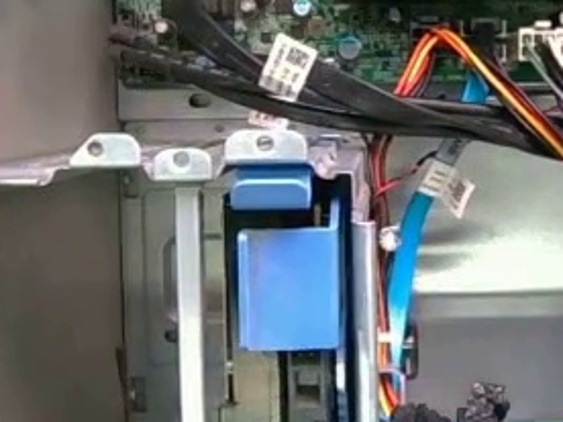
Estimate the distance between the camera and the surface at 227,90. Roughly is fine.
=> Approximately 258 mm.
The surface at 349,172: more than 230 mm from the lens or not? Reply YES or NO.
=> NO
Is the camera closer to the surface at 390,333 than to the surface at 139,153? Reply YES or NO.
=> NO
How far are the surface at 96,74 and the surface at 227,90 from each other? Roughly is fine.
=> About 64 mm.
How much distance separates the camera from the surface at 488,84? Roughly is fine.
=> Close to 256 mm.
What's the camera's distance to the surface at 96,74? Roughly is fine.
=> The surface at 96,74 sits about 298 mm away.
